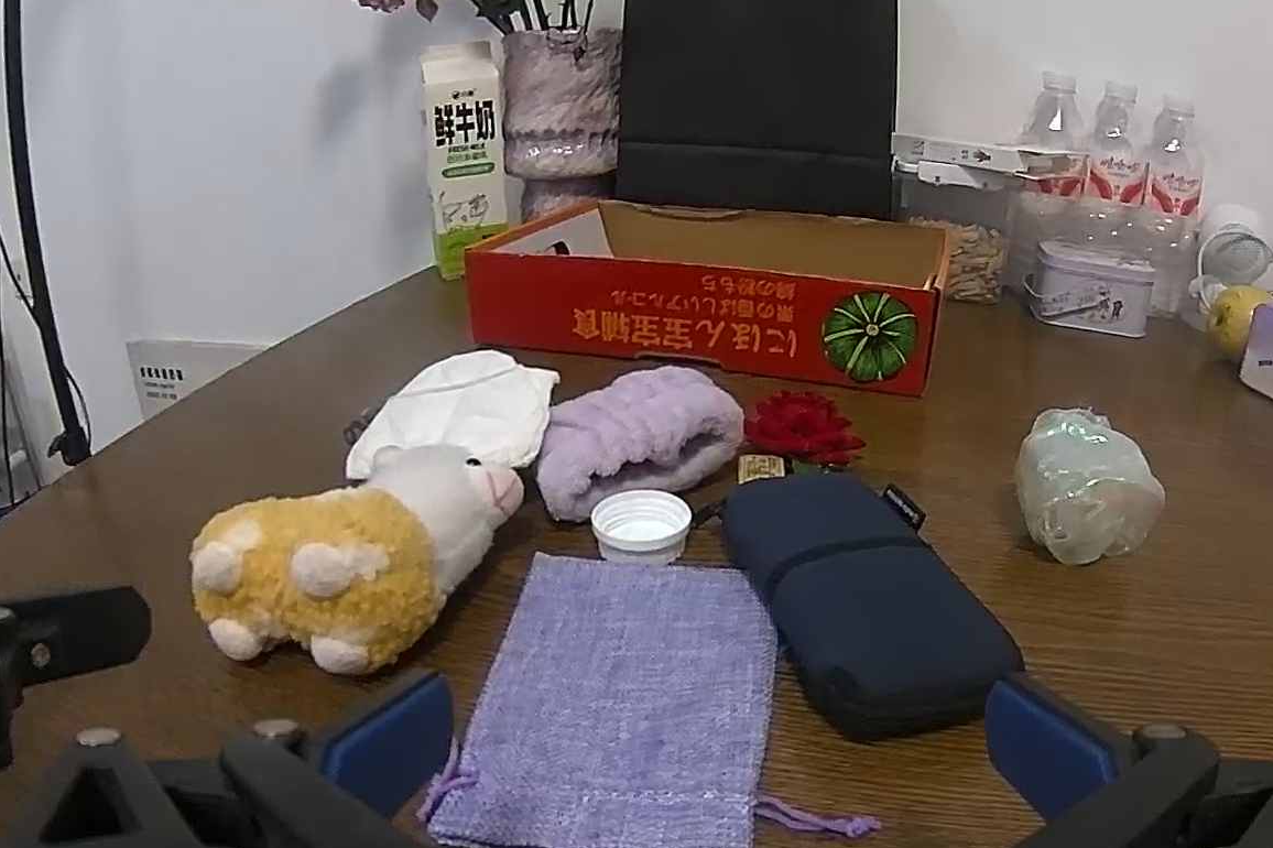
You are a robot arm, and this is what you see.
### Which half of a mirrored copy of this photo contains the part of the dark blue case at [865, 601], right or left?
left

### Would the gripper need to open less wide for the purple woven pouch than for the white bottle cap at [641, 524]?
no

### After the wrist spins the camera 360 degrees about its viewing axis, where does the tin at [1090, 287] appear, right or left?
right

